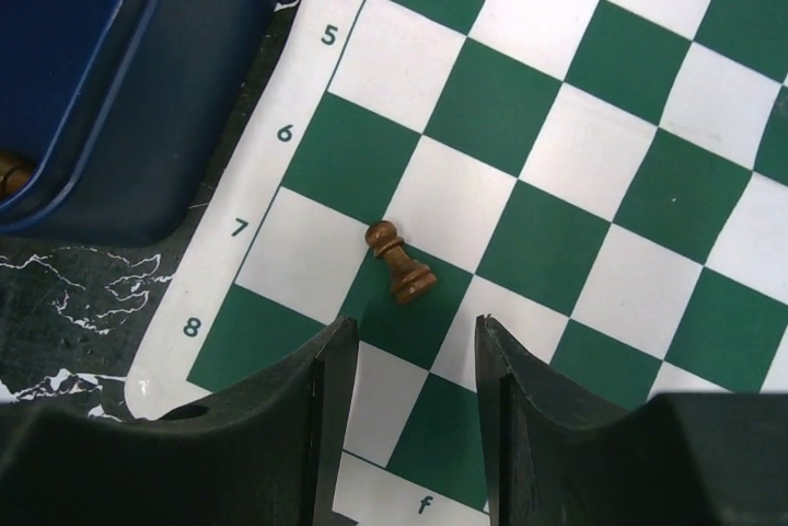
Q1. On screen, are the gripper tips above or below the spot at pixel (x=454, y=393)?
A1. above

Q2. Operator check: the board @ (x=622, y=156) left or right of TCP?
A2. right

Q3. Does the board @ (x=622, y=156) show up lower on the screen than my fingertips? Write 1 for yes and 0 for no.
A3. 0

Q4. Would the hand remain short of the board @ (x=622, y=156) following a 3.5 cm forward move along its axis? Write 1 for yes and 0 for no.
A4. 1

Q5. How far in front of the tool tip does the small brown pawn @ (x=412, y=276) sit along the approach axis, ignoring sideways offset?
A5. approx. 0.014 m

